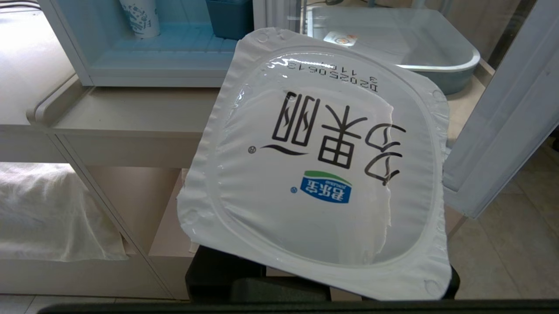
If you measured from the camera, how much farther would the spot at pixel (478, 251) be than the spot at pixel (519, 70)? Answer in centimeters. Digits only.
105.0

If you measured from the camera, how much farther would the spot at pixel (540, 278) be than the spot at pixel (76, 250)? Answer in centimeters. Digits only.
38.5

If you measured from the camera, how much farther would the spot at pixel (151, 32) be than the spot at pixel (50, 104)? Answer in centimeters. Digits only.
11.5

